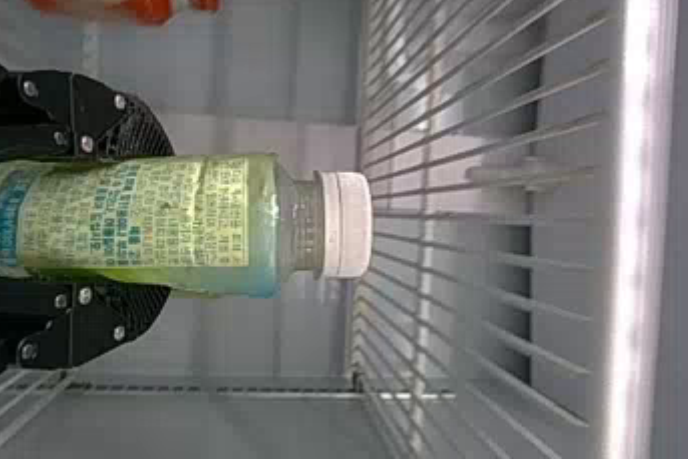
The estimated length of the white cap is 4.0 centimetres.
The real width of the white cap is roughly 1.8 centimetres.
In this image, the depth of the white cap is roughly 16.1 centimetres.
